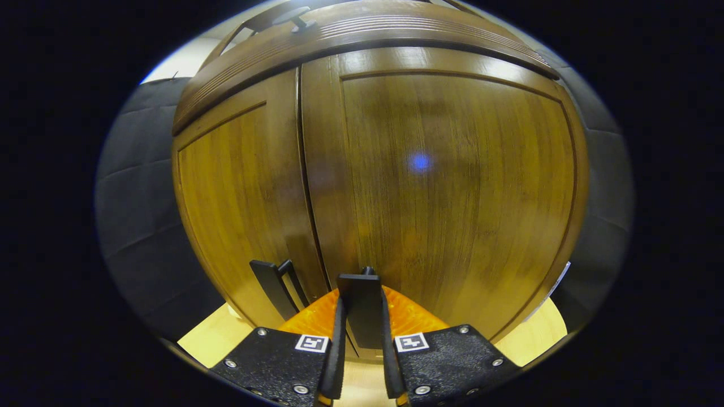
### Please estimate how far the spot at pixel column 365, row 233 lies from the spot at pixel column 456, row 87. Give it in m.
0.135 meters

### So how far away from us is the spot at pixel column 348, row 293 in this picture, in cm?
11.1 centimeters

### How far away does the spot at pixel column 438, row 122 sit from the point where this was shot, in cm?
9.3 centimeters

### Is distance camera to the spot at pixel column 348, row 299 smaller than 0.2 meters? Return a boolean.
True

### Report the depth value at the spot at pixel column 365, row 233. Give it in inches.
5.2 inches

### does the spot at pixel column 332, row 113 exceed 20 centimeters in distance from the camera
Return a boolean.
False

